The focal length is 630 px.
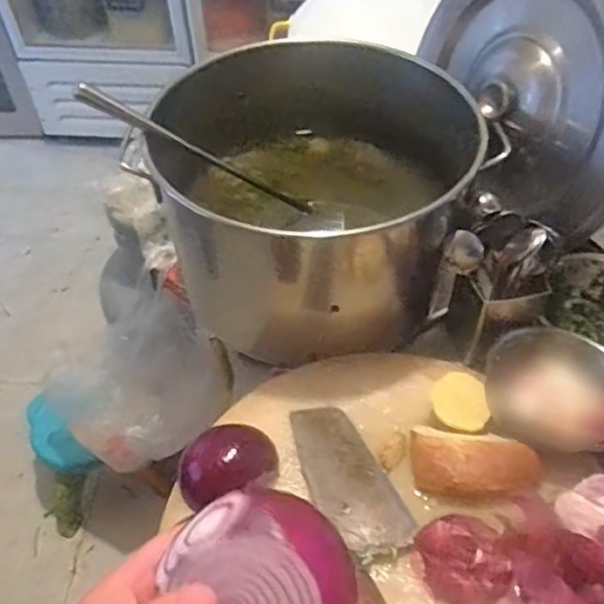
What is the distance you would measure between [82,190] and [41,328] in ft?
1.907

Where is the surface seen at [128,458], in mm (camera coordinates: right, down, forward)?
(-318, 286, 1155)

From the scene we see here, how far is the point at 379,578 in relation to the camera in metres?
0.518

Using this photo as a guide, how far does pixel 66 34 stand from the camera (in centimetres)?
216.1

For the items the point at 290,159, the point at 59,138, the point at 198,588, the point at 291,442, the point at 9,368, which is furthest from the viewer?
the point at 59,138

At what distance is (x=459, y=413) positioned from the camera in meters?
0.595

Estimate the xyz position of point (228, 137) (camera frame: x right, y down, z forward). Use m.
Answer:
(-0.090, -0.200, 0.769)

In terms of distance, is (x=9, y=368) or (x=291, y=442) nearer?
(x=291, y=442)

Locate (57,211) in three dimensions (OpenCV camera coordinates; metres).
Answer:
(-0.825, -0.303, 2.125)

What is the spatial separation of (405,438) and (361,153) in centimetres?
37.9

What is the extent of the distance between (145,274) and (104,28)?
1448 mm

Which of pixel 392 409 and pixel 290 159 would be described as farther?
pixel 290 159

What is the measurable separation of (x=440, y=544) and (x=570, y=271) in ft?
1.243

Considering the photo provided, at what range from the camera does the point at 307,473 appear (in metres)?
0.570

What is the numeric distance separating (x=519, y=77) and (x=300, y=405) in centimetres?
41.3

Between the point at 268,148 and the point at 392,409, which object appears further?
the point at 268,148

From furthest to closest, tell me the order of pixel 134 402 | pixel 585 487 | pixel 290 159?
pixel 134 402, pixel 290 159, pixel 585 487

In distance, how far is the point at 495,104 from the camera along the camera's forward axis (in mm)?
668

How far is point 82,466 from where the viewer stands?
1.243 m

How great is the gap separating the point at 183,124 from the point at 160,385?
555mm

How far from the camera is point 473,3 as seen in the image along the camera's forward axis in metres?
0.699

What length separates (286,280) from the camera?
0.652 metres

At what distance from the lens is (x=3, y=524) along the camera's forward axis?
1.412 meters
